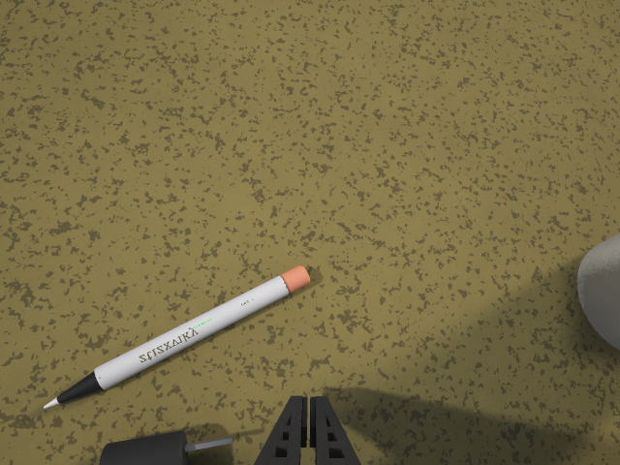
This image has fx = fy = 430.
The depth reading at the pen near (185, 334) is 147 millimetres.
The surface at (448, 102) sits 206 millimetres from the camera.
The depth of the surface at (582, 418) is 166 millimetres.
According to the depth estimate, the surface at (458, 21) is 224 millimetres from the camera.
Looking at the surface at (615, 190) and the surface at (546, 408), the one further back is the surface at (615, 190).
